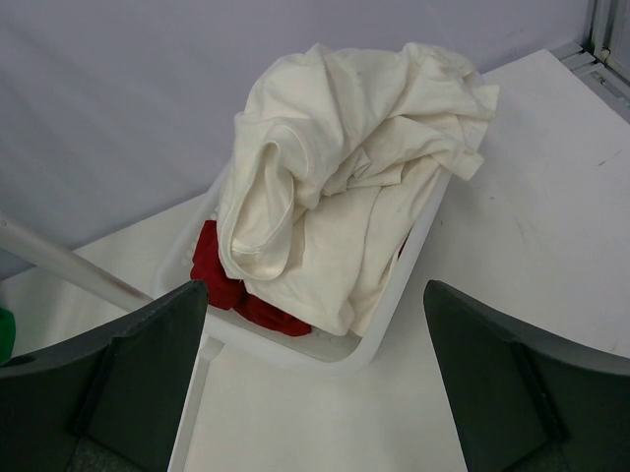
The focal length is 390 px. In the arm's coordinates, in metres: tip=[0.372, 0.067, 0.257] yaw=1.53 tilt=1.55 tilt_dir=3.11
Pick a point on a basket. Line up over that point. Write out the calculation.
Basket: at (369, 346)
Where the gripper would land: (432, 427)
Gap right in the picture ≈ -0.019 m
Gap up in the picture ≈ 0.035 m
Picture right, in the arm's axes = (cos(yaw), sin(yaw)) = (cos(1.53), sin(1.53)) = (0.041, 0.999)
Picture up, in the arm's axes = (-sin(yaw), cos(yaw)) = (-0.999, 0.041)
Move = gap right × picture right + gap up × picture up = -0.019 × (0.041, 0.999) + 0.035 × (-0.999, 0.041) = (-0.036, -0.018) m
Target = tip + move = (0.372, 0.067) + (-0.036, -0.018) = (0.336, 0.049) m
Length of the move = √((-0.036)² + (-0.018)²) = 0.040 m
Lined up already (within 0.02 m)? 0.040 ≥ 0.02, so no
